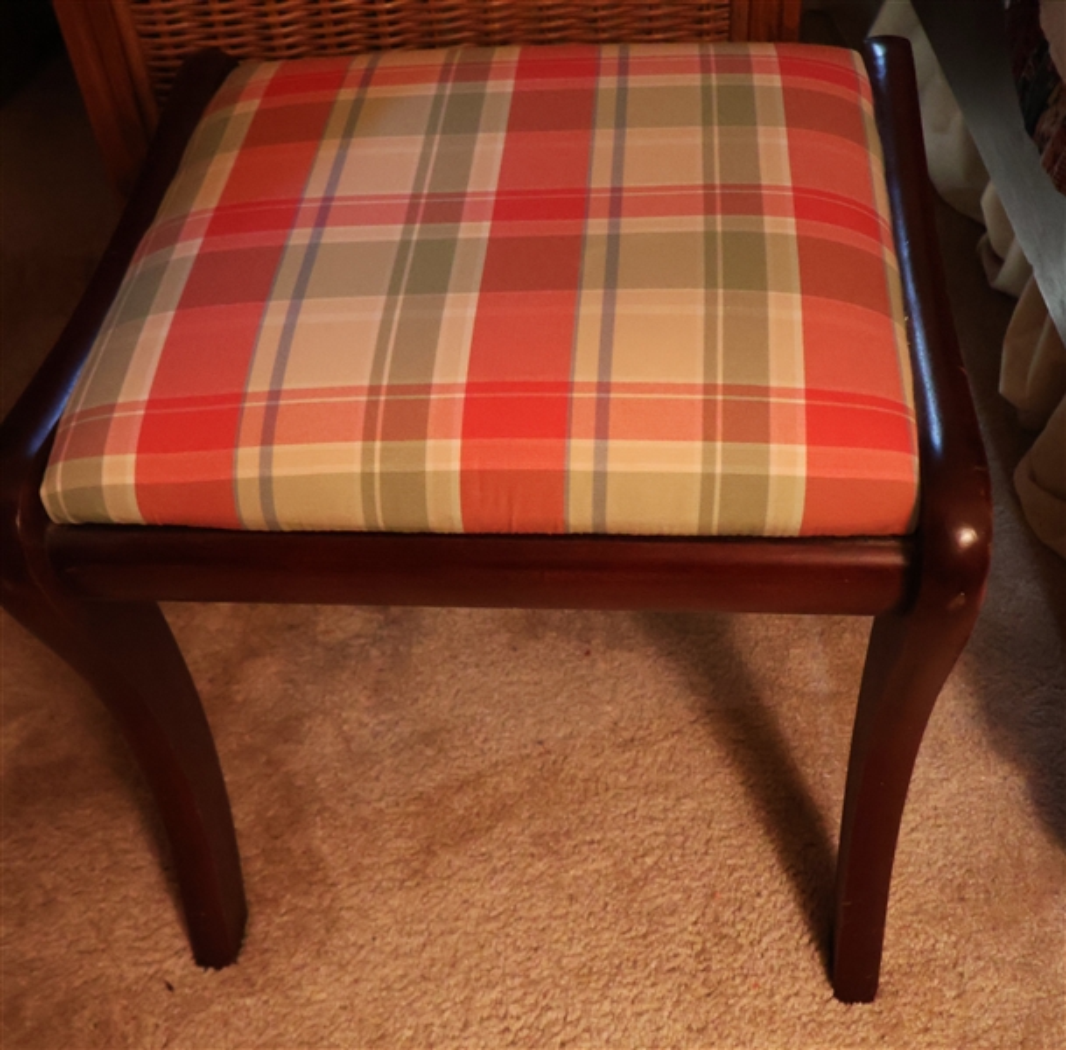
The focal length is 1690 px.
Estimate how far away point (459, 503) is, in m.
0.851
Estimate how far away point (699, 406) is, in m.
0.846
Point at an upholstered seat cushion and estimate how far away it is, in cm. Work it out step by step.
Location: (511, 305)
Endpoints: (98, 340), (890, 270)
Size in the image = sqrt((890 - 98)^2 + (340 - 270)^2) = 795 px
Physical size: about 42.0 cm
Depth = focal length * physical size / size in the image = 1690 * 42.0 / 795 = 89.3 cm
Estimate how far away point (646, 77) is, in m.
1.020
